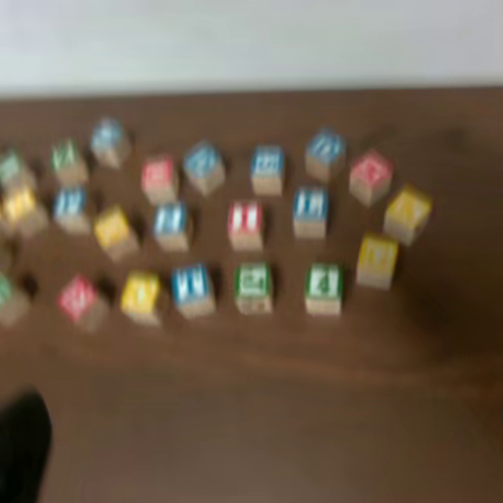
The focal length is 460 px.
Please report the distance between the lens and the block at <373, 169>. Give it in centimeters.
43.9 centimeters.
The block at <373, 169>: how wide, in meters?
0.045 meters.
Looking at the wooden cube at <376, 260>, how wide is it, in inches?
1.2 inches.
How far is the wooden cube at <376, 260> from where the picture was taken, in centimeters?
39.1 centimeters.
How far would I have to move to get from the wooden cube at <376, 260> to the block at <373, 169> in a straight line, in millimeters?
99 millimeters.
